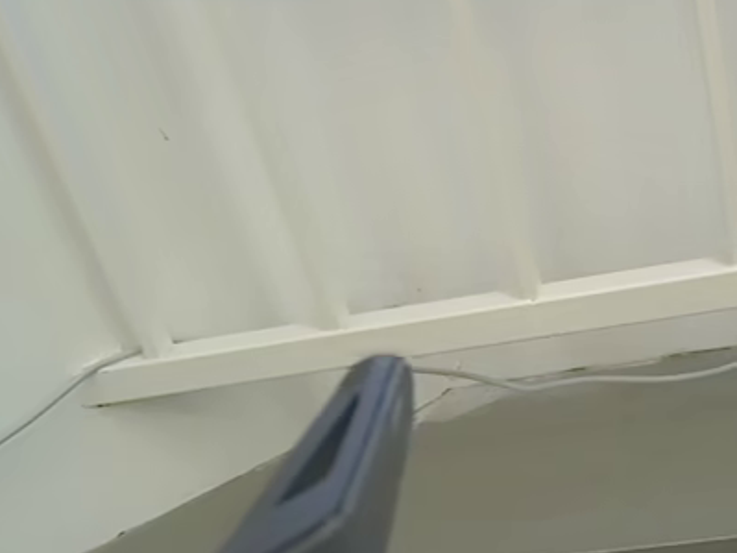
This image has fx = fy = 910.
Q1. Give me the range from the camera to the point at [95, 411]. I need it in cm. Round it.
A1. About 99 cm from the camera.

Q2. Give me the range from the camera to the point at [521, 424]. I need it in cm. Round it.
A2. About 97 cm from the camera.

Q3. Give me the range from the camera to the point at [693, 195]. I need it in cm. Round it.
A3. About 97 cm from the camera.

